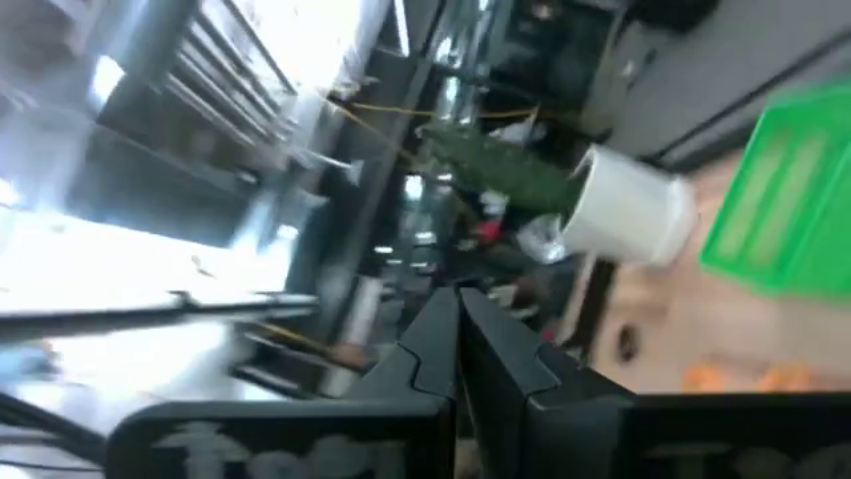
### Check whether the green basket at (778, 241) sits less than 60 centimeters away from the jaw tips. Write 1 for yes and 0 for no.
1

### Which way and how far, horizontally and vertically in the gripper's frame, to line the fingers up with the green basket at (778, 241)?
right by 29.5 centimeters; down by 7.7 centimeters

